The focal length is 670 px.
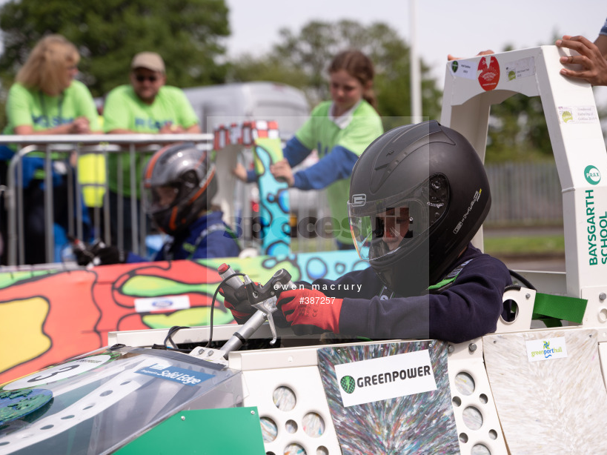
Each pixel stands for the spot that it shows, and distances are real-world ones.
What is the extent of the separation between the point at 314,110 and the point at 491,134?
27.7 meters

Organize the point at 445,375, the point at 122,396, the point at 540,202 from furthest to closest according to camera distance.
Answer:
1. the point at 540,202
2. the point at 445,375
3. the point at 122,396

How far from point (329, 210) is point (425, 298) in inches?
78.1

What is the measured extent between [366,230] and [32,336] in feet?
9.65

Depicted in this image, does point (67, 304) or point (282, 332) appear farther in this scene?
point (67, 304)

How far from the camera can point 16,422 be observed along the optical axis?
5.35 ft

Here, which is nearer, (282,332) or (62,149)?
(282,332)

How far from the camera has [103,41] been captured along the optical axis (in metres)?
41.5

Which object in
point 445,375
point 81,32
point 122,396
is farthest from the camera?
point 81,32

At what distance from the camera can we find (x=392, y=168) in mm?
2236

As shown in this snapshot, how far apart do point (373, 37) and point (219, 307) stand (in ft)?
227

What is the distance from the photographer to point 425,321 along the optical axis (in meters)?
2.05

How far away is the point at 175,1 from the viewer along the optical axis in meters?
46.8

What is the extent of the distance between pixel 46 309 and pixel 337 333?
9.72 feet

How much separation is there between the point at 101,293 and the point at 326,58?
6686 cm

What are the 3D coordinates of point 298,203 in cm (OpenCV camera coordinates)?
(-5, -23, 628)

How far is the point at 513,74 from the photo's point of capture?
2.57m

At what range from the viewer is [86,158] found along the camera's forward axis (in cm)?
659

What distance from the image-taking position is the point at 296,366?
1910mm

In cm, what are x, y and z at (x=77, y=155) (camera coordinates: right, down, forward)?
(-211, -67, 627)

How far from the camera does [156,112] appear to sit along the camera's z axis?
6965 mm

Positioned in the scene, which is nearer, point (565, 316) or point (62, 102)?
point (565, 316)

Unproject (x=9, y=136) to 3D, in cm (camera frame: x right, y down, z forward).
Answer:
(-259, -80, 593)
